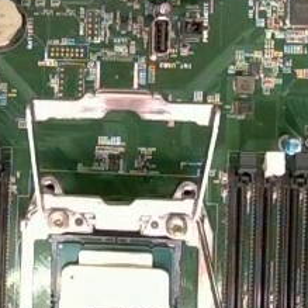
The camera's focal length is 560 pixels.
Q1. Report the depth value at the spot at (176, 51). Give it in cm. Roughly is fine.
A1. 22 cm.

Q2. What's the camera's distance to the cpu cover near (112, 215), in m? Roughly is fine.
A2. 0.22 m.

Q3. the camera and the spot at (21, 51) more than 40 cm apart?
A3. nope

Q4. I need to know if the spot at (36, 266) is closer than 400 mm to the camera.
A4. yep

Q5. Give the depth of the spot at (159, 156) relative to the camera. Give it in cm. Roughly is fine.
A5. Its depth is about 23 cm.

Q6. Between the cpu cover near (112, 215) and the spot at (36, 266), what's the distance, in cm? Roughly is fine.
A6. roughly 4 cm

